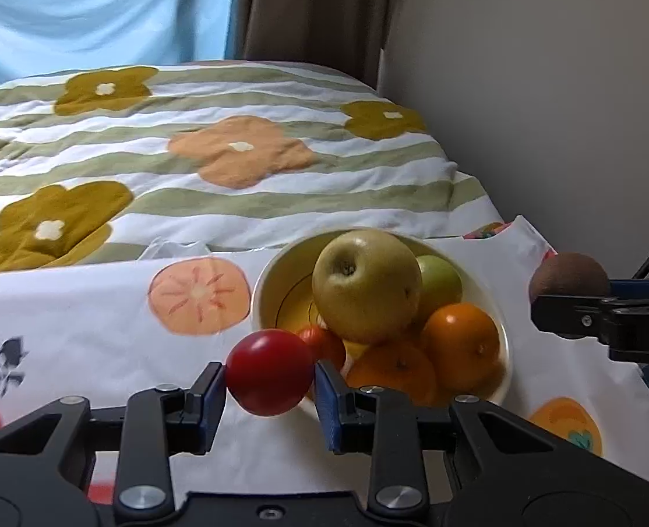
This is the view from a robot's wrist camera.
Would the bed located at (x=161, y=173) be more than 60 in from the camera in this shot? No.
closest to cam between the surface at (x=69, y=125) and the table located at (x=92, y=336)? The table located at (x=92, y=336) is closer to the camera.
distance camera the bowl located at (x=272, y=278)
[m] It's roughly 0.326 m from the lens.
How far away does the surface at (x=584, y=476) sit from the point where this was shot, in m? About 0.063 m.
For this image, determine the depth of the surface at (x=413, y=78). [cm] Around 129.8 cm.
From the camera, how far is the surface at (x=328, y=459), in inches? It's about 10.2 in away.
